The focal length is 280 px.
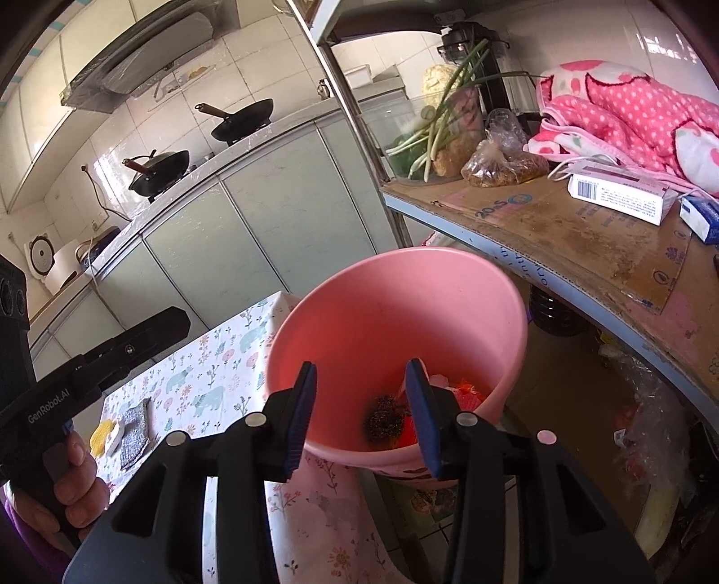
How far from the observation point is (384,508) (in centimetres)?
29.1

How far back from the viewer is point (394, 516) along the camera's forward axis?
27.7cm

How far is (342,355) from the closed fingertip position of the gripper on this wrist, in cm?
18.9

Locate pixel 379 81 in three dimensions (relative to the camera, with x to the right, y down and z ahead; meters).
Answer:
(0.069, -0.801, 0.801)

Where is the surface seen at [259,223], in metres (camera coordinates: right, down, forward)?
(-0.371, -0.269, 0.943)

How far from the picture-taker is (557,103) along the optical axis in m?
0.263

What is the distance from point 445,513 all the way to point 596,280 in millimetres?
311

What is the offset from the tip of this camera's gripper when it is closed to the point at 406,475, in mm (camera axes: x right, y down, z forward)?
(38, 114, 66)

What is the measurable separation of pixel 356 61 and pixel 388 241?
0.927 m

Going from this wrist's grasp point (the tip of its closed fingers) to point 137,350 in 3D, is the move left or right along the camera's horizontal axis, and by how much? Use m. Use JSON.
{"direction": "left", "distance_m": 0.108}

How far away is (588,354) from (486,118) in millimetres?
493

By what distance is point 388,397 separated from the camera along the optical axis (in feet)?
1.167

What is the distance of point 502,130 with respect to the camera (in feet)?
1.165

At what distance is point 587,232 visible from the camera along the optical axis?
187mm

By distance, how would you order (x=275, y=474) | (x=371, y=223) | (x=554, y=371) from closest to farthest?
(x=275, y=474) → (x=554, y=371) → (x=371, y=223)

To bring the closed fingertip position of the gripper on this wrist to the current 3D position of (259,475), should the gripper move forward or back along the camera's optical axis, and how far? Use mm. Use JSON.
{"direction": "back", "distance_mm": 71}

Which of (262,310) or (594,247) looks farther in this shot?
(262,310)

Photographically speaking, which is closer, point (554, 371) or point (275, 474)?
point (275, 474)

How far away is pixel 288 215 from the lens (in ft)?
3.168

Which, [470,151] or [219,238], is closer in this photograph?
[470,151]

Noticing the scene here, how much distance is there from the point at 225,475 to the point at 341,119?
1050mm

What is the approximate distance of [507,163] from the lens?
31.4cm

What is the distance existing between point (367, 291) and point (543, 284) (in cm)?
19.1

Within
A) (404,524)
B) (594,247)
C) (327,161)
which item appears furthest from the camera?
(327,161)

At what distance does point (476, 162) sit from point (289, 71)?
1394 mm

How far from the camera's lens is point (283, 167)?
0.876 metres

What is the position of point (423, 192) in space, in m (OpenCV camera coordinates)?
(0.101, -0.168, 0.419)
